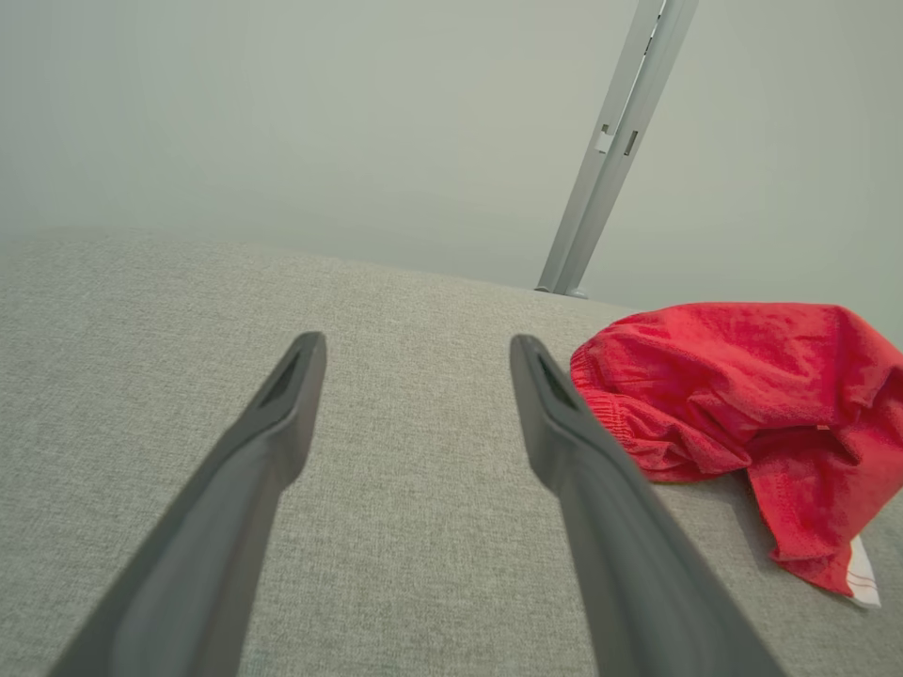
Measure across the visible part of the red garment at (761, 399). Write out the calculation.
Actual size ≈ 10.8 cm
Endpoints: (710, 477), (823, 306)
Apparent size = √((823 - 710)² + (477 - 306)²) = 205 px
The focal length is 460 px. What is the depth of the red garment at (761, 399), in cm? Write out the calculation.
Distance = focal length × actual size / apparent size = 460 × 10.8 / 205 = 24.2 cm
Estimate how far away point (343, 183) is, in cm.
69.7
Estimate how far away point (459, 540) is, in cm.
21.0
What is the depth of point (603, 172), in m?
0.681
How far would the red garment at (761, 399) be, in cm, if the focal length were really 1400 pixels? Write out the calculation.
Distance = focal length × actual size / apparent size = 1400 × 10.8 / 205 = 73.8 cm
